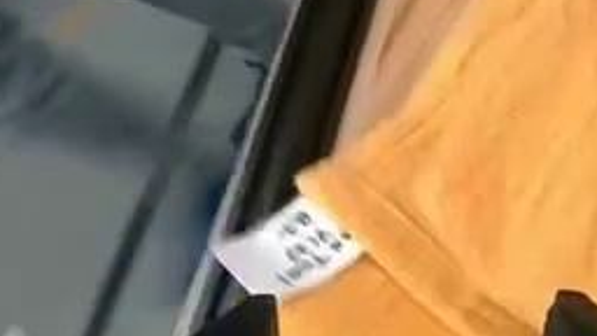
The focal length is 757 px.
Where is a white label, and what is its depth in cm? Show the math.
Location: (299, 248)
Edges: (232, 273), (344, 226)
Size in the image = √((344 − 232)² + (273 − 226)²) = 121 px
Actual size ≈ 3.7 cm
Depth = focal length × actual size / size in the image = 757 × 3.7 / 121 = 23.1 cm
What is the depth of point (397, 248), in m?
0.210
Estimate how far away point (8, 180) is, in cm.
211.2
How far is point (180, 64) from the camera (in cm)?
185.5
